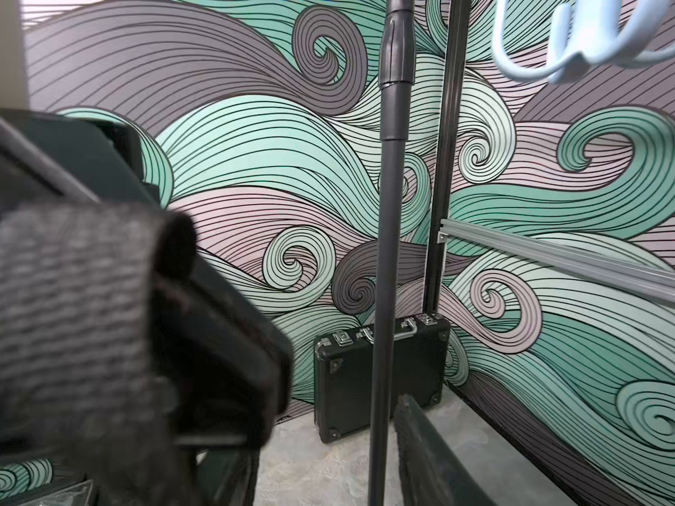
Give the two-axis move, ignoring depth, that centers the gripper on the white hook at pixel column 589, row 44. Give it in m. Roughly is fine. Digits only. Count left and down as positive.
-0.12, -0.11
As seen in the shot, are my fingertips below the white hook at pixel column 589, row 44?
yes
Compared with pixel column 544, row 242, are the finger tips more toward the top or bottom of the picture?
bottom
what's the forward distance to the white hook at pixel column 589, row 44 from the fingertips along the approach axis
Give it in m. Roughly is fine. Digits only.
0.09
